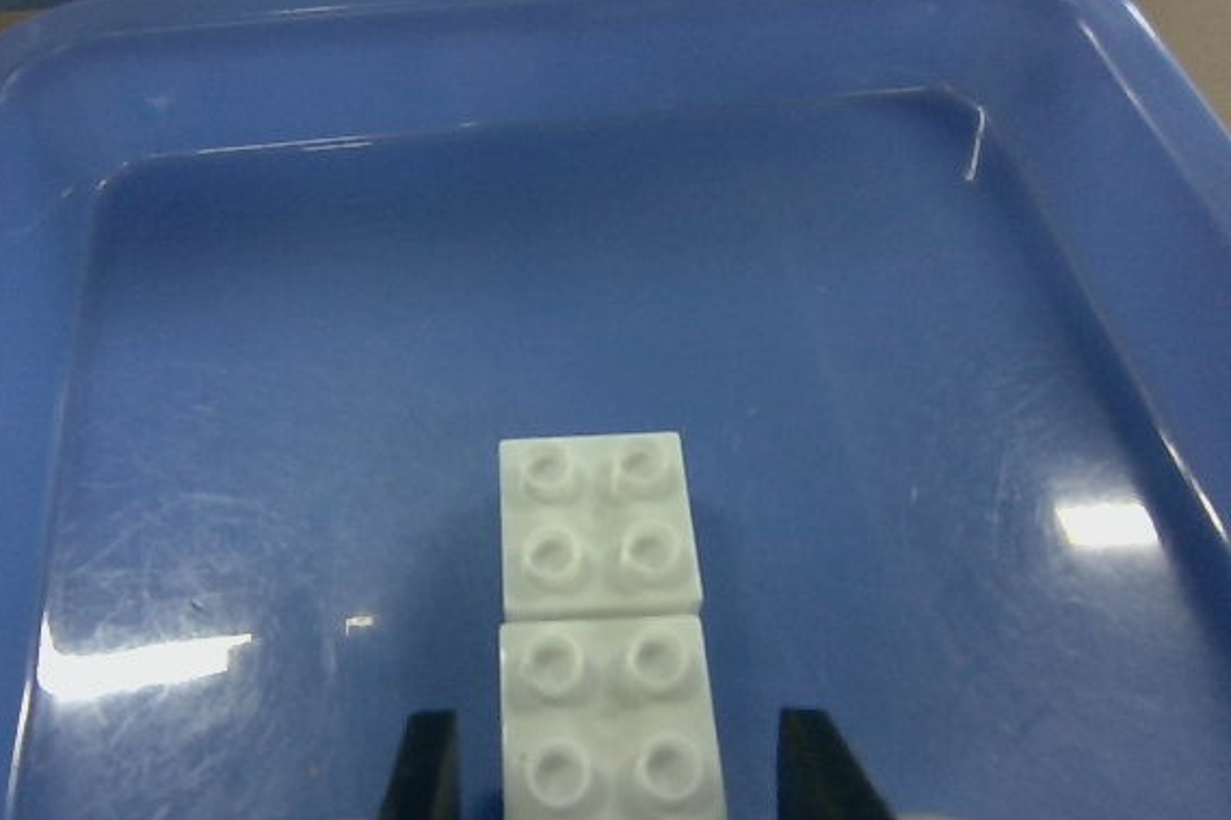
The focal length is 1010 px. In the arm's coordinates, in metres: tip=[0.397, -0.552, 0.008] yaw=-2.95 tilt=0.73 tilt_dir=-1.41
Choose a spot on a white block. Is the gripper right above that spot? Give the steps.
White block: pixel (609, 728)
Spot straight below the gripper: (617, 766)
Gap right in the picture: about -0.002 m
Gap up in the picture: about 0.002 m
Picture right, in the arm's axes = (cos(yaw), sin(yaw)) = (cos(-2.95), sin(-2.95)) = (-0.982, -0.190)
Picture up, in the arm's axes = (-sin(yaw), cos(yaw)) = (0.190, -0.982)
Move = gap right * picture right + gap up * picture up = -0.002 * (-0.982, -0.190) + 0.002 * (0.190, -0.982) = (0.002, -0.002) m
Target = tip + move = (0.397, -0.552) + (0.002, -0.002) = (0.399, -0.554) m
Distance to move = sqrt(0.002^2 + (-0.002)^2) = 0.003 m
Lined up (within 0.02 m)? 0.003 < 0.02, so yes
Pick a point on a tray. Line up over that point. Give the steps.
Tray: pixel (864, 215)
Spot straight below the gripper: (617, 766)
Gap right in the picture: about 0.064 m
Gap up in the picture: about 0.125 m
Picture right, in the arm's axes = (cos(yaw), sin(yaw)) = (cos(-2.95), sin(-2.95)) = (-0.982, -0.190)
Picture up, in the arm's axes = (-sin(yaw), cos(yaw)) = (0.190, -0.982)
Move = gap right * picture right + gap up * picture up = 0.064 * (-0.982, -0.190) + 0.125 * (0.190, -0.982) = (-0.039, -0.135) m
Target = tip + move = (0.397, -0.552) + (-0.039, -0.135) = (0.358, -0.687) m
Distance to move = sqrt((-0.039)^2 + (-0.135)^2) = 0.141 m
Already lined up (within 0.02 m)? 0.141 >= 0.02, so no
